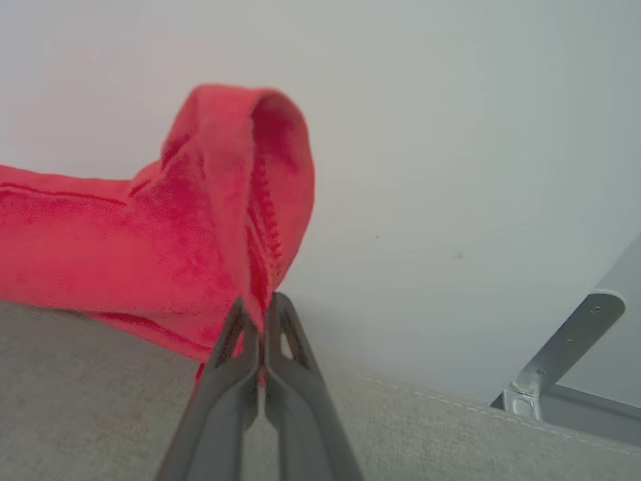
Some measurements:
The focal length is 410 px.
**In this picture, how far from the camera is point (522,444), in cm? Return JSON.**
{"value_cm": 15.9}

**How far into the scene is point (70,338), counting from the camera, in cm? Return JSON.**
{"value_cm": 17.7}

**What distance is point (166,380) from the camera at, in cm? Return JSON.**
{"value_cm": 16.4}

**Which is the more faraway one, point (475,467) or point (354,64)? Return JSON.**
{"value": "point (354,64)"}

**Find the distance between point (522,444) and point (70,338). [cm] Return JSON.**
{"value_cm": 19.3}

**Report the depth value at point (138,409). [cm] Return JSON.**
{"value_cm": 15.1}

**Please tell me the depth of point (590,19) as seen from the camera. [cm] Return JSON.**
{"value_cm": 24.8}

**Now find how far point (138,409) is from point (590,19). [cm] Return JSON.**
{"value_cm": 30.1}

